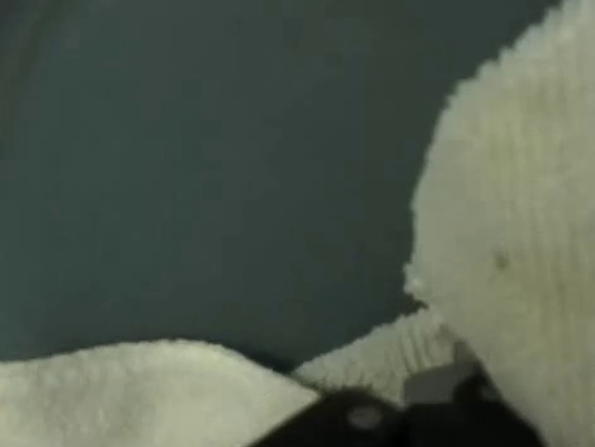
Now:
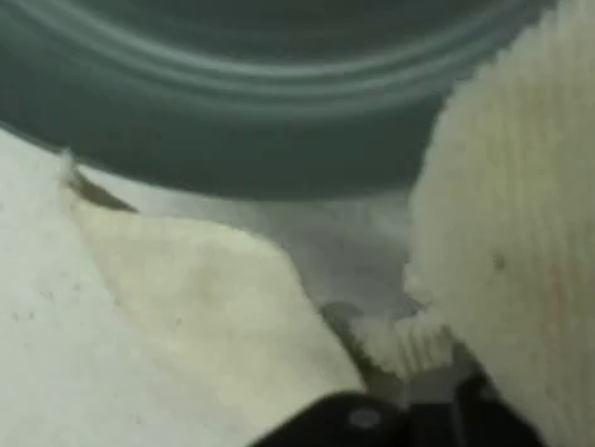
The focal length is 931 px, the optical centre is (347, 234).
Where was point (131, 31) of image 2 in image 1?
out of view
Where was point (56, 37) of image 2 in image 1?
out of view
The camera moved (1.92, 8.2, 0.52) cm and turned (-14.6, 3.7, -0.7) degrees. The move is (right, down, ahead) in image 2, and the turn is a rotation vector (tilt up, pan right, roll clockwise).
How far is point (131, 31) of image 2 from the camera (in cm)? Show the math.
In image 1: out of view, so can't triangulate
Depth by eye ≈ 25.4 cm
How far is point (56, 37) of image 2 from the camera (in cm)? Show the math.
In image 1: out of view, so can't triangulate
Depth by eye ≈ 25.3 cm
